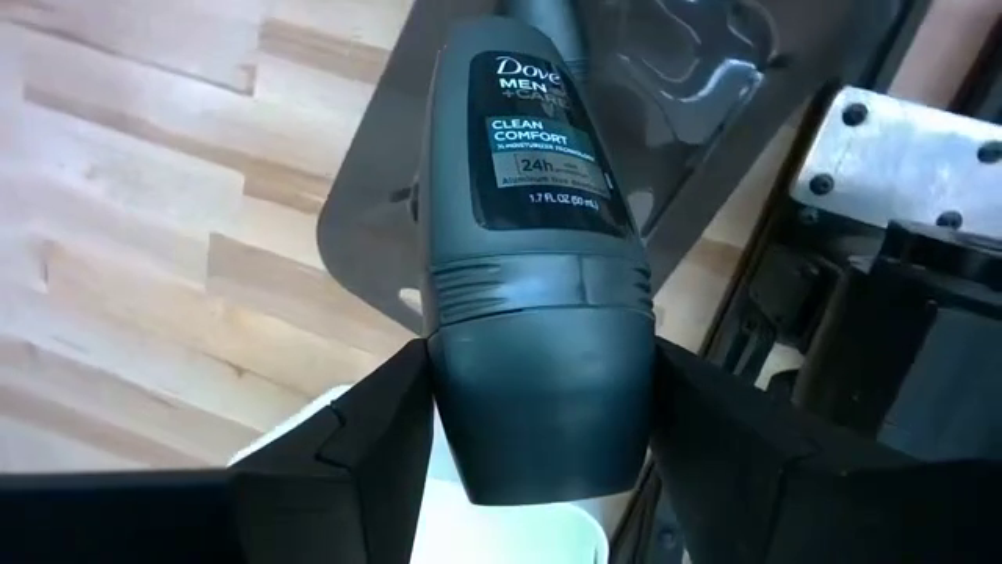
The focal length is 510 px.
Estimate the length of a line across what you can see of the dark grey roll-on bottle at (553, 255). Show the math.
Real span ~ 4.1 cm
Edge pixels: (427, 269), (640, 247)
Apparent span = sqrt((640 - 427)**2 + (269 - 247)**2) = 214 px
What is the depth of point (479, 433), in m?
0.088
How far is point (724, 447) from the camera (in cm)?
7.3
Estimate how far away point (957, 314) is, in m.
0.105
